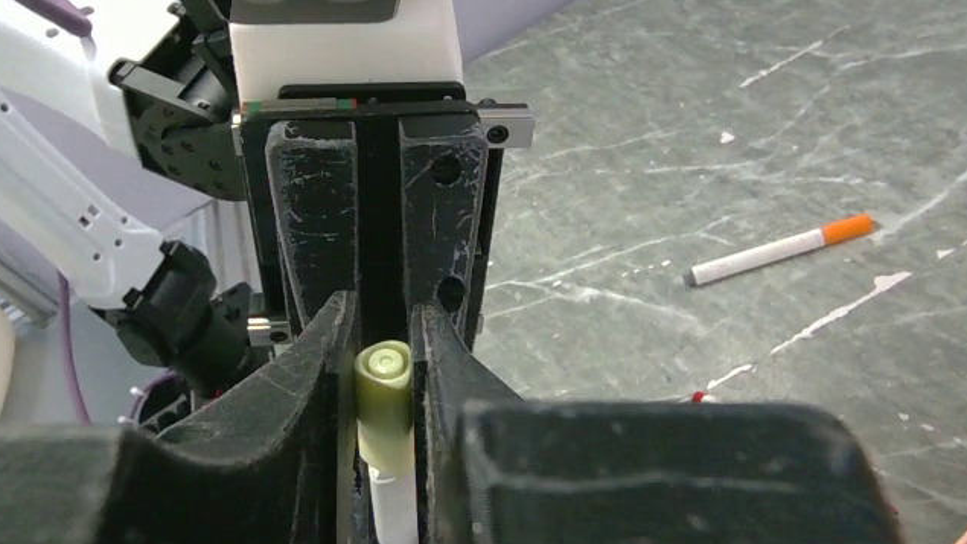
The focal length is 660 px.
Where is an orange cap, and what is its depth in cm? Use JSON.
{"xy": [848, 229], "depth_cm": 43.7}
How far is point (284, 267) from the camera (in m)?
0.187
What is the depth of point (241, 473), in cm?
4.7
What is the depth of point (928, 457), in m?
0.340
